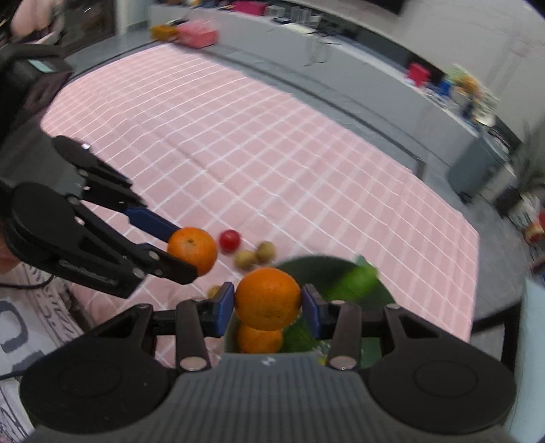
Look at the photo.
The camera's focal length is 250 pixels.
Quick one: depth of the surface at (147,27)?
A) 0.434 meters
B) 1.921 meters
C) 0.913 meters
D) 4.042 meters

B

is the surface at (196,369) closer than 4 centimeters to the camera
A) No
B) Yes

A

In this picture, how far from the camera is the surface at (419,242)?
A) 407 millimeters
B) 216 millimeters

A

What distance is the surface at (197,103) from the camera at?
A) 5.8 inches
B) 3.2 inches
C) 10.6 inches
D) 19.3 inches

D

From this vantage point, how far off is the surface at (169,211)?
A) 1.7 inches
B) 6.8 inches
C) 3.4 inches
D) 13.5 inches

D

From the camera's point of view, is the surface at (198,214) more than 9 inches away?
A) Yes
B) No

A

